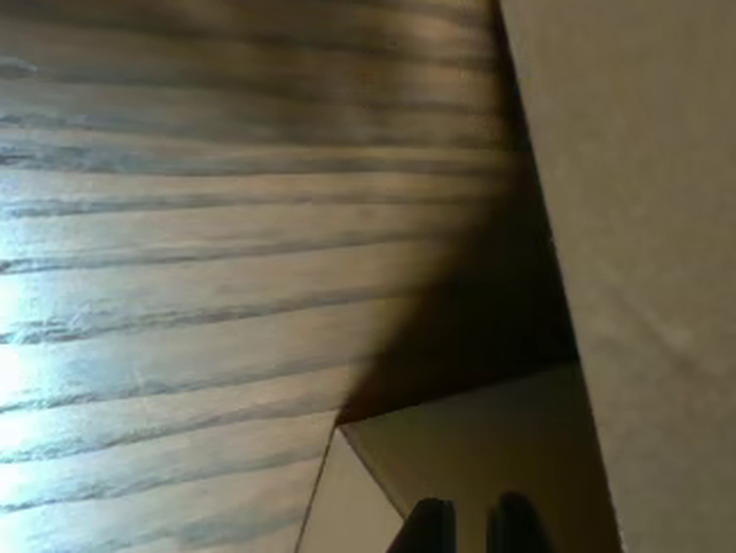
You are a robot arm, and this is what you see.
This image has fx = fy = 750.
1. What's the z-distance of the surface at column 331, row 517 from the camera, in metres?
0.162 metres
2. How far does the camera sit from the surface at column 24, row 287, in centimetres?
10.2 centimetres
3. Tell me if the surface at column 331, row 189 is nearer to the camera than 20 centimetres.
yes
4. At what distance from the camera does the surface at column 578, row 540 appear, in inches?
5.4 inches
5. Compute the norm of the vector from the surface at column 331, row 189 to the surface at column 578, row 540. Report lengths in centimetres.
7.9 centimetres
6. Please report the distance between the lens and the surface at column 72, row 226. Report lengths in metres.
0.100 metres
